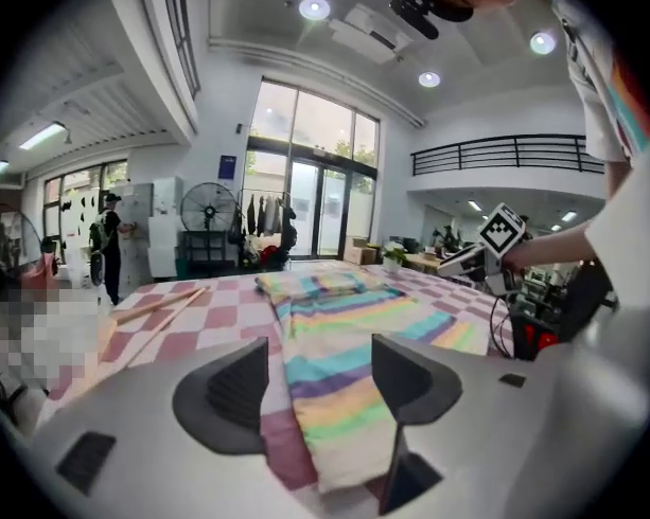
Query: Could you tell me how far apart the point at <193, 261> and the point at <334, 303> really are (m)?
Result: 3.13
Query: Could you tell me how far apart the point at <330, 344> and the point at <196, 146> really are (m)?
Result: 3.67
Query: Could you tell me how far apart the point at <370, 124> and the point at <223, 222> really are (m)?
Result: 4.90
Query: In this image, is the point at <193, 261> over 1.9 m away from the camera? Return a boolean.
Result: True
